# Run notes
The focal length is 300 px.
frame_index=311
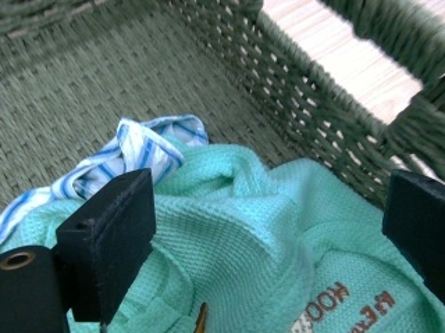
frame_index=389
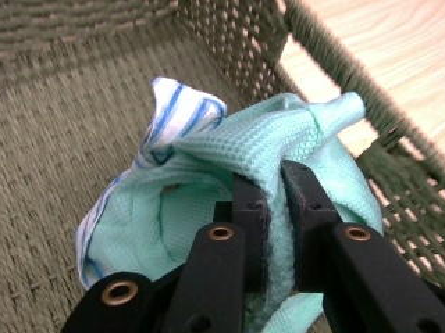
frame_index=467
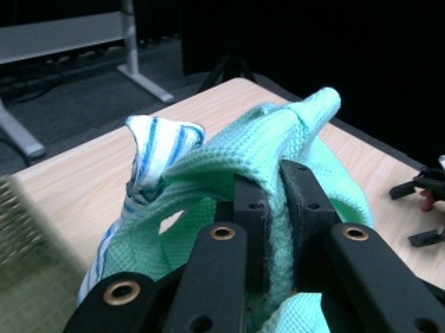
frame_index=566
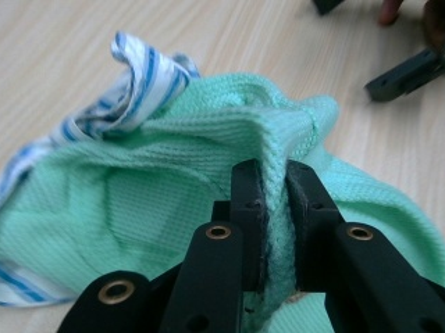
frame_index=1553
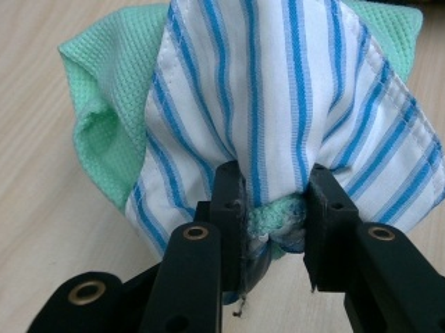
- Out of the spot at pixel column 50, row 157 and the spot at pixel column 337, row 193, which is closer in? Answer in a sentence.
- Comparing the spot at pixel column 50, row 157 with the spot at pixel column 337, row 193, the nearer to the camera is the spot at pixel column 337, row 193.
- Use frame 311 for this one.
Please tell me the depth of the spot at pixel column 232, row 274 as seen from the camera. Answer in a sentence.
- The estimated depth of the spot at pixel column 232, row 274 from the camera is 12.6 cm.
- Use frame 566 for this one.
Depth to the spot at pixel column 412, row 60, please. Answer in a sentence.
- The camera sees the spot at pixel column 412, row 60 at a depth of 17.5 cm.
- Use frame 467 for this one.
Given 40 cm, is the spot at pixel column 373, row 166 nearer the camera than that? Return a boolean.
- false
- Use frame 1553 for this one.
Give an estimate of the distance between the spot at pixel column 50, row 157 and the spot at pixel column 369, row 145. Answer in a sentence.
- As the crow flies, the spot at pixel column 50, row 157 to the spot at pixel column 369, row 145 is 19.0 cm.
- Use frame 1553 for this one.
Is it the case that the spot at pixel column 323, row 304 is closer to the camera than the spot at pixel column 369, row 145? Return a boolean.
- false
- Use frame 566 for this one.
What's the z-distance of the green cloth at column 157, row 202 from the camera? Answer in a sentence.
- The green cloth at column 157, row 202 lies at roughly 12.7 cm from the camera.
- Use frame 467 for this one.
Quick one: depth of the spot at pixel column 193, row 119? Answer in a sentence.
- The estimated depth of the spot at pixel column 193, row 119 from the camera is 59.3 cm.
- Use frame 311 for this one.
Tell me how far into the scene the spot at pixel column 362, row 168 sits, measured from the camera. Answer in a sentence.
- The camera's distance to the spot at pixel column 362, row 168 comes out to 14.7 cm.
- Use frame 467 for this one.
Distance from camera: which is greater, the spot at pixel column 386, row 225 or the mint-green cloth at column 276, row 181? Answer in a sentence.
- When the spot at pixel column 386, row 225 and the mint-green cloth at column 276, row 181 are compared by camera distance, the farther is the spot at pixel column 386, row 225.
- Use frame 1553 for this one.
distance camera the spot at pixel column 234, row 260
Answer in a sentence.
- From the lens, the spot at pixel column 234, row 260 is about 7.8 cm away.
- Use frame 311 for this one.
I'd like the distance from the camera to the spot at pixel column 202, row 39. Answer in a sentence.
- From where the picture was taken, the spot at pixel column 202, row 39 is about 22.2 cm away.
